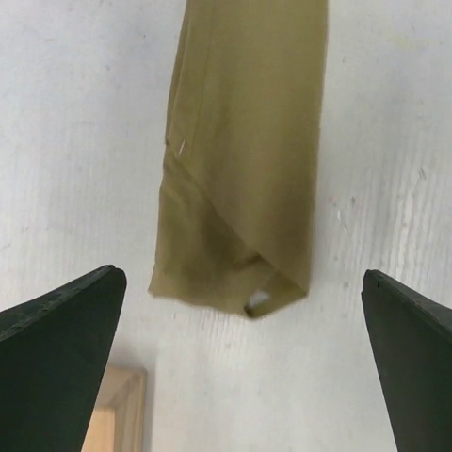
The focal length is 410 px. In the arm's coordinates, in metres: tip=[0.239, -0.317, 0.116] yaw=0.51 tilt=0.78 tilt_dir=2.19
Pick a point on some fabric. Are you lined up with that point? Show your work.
Fabric: pixel (233, 254)
Where the gripper would land if it went straight down: (264, 242)
Offset right in the picture: about -0.019 m
Offset up in the picture: about -0.007 m
Picture right, in the arm's axes = (cos(yaw), sin(yaw)) = (cos(0.51), sin(0.51)) = (0.873, 0.488)
Picture up, in the arm's axes = (-sin(yaw), cos(yaw)) = (-0.488, 0.873)
Move = offset right * picture right + offset up * picture up = -0.019 * (0.873, 0.488) + (-0.007) * (-0.488, 0.873) = (-0.013, -0.015) m
Target = tip + move = (0.239, -0.317) + (-0.013, -0.015) = (0.226, -0.332) m
Length of the move = sqrt((-0.013)^2 + (-0.015)^2) = 0.01985 m
Lined up (within 0.02 m)? 0.01985 < 0.02, so yes
